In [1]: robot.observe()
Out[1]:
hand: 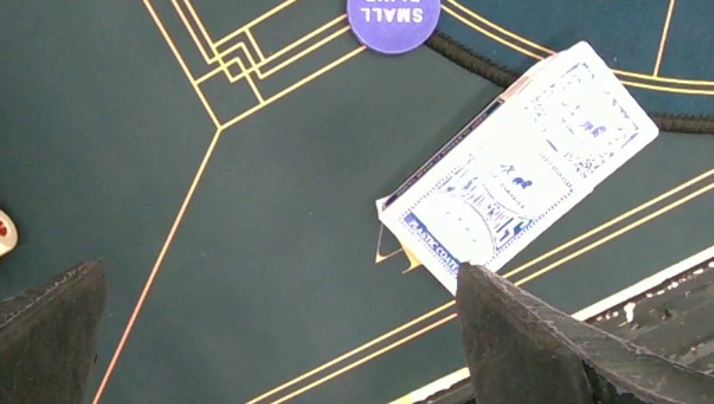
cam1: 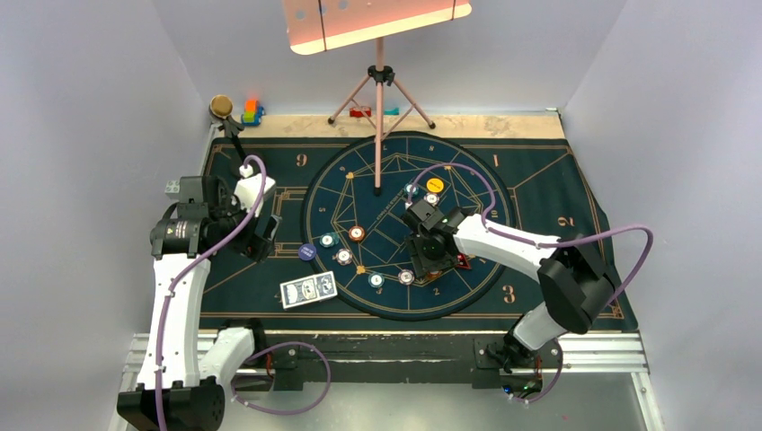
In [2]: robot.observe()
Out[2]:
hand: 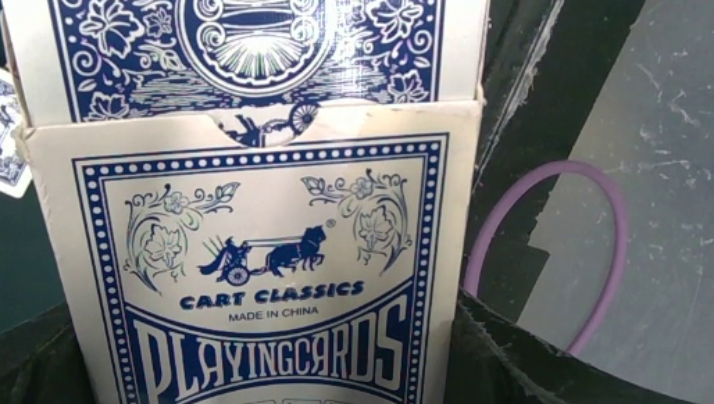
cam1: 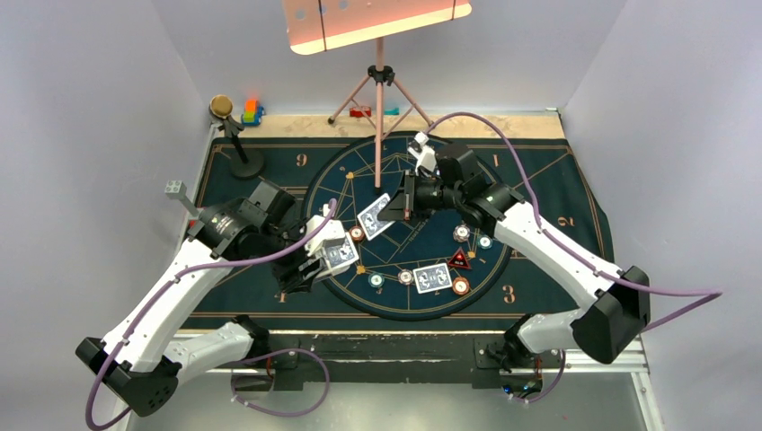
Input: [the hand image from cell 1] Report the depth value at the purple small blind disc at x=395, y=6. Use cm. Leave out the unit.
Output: 30
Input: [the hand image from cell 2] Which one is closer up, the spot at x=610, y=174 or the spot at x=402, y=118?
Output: spot at x=402, y=118
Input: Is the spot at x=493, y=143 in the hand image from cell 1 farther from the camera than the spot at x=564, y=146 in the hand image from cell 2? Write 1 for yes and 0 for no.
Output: 0
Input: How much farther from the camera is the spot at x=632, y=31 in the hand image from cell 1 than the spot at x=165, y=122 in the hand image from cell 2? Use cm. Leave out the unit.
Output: 23
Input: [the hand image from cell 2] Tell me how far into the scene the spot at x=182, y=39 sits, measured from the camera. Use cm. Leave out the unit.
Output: 8
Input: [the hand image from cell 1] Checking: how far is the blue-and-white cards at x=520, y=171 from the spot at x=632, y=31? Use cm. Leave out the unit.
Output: 9
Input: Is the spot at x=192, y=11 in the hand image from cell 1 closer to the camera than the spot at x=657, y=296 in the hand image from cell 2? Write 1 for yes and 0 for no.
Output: 1
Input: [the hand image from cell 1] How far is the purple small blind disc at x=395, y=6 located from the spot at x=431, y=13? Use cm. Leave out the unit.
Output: 2
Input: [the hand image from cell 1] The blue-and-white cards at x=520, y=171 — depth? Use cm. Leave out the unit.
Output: 31
